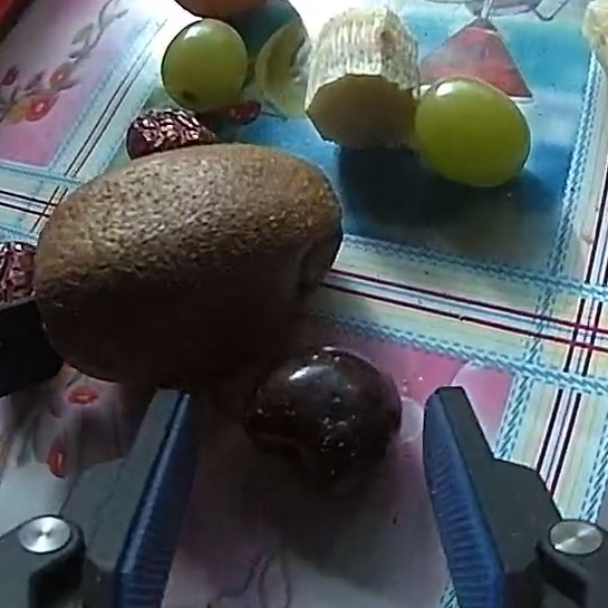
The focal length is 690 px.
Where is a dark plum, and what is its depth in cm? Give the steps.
Position in the image: (322, 414)
Edge pixels: (273, 374), (383, 456)
Size in the image = √((383 - 273)² + (456 - 374)²) = 137 px
True size ≈ 2.4 cm
Depth = focal length · true size / size in the image = 690 · 2.4 / 137 = 12.1 cm
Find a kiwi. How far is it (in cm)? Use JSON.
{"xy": [186, 261], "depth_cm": 11.9}
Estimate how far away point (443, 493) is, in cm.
9.9
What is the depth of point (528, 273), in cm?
13.8
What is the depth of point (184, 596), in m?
0.120
